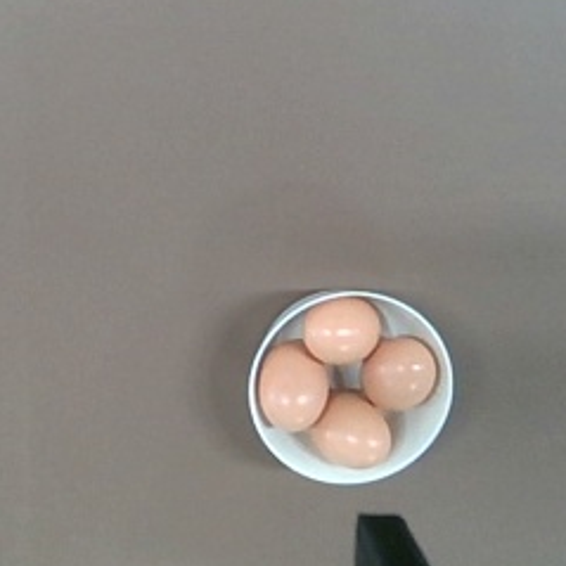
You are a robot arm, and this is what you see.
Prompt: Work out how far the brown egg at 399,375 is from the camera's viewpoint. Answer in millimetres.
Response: About 531 millimetres

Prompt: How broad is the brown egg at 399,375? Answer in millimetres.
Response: About 43 millimetres

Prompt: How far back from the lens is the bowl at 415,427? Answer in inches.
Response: About 21.5 inches

